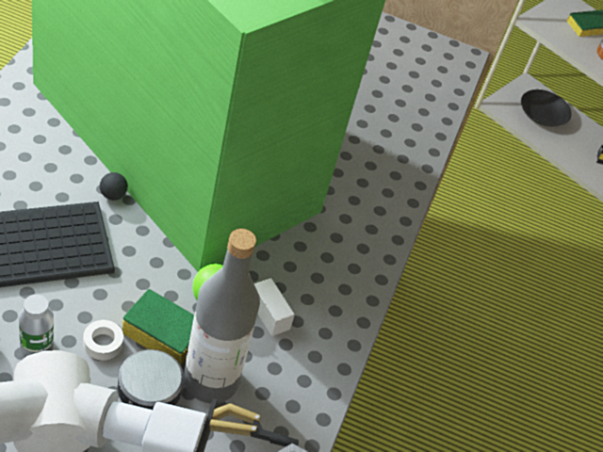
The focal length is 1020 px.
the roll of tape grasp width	0.05 metres.
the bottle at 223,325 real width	0.07 metres.
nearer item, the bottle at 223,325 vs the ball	The bottle.
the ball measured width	0.04 metres.
